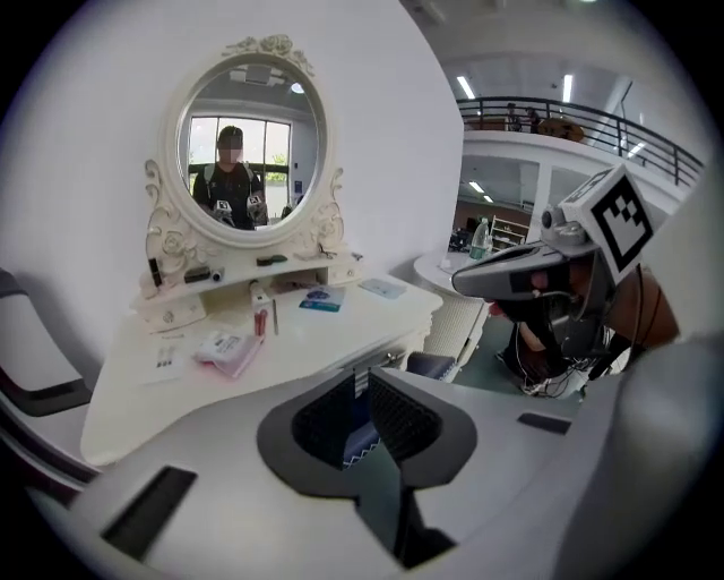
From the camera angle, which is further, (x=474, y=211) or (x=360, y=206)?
(x=474, y=211)

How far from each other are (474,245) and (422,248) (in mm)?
427

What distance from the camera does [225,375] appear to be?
231mm

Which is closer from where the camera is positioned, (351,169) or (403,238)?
(351,169)

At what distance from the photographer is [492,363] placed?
1204 mm

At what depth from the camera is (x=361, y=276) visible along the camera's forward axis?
658 millimetres

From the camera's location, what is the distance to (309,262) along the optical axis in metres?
0.535

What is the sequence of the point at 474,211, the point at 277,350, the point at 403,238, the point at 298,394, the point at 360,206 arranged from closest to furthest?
the point at 298,394, the point at 277,350, the point at 360,206, the point at 403,238, the point at 474,211

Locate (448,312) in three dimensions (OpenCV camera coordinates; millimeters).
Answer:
(424, 119, 767)

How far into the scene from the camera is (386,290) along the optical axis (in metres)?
0.600

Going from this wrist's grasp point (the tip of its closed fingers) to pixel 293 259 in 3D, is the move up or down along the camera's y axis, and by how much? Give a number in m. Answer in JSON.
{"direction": "up", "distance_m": 0.145}

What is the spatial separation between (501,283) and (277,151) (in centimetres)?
65.4

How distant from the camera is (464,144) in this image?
2.342 meters

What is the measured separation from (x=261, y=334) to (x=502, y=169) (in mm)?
4682

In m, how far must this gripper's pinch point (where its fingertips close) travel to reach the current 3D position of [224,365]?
0.289

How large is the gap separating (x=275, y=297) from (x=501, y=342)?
6.691 feet

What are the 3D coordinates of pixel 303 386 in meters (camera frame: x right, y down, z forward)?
(-0.030, 0.053, 0.081)

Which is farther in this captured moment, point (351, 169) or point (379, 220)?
point (379, 220)

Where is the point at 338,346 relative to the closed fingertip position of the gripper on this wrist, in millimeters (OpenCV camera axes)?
(-54, 70, 236)

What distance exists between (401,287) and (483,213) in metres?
5.489

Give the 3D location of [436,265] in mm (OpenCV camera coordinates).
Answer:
(447, -130, 960)

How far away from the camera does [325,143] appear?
18.82 inches

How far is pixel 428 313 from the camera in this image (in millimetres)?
504

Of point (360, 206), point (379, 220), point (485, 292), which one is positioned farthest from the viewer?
point (379, 220)

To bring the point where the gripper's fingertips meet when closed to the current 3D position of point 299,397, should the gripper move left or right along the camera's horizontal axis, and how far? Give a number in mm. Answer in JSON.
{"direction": "left", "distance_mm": 38}

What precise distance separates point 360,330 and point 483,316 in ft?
2.432

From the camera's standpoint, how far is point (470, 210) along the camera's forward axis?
436.0 centimetres
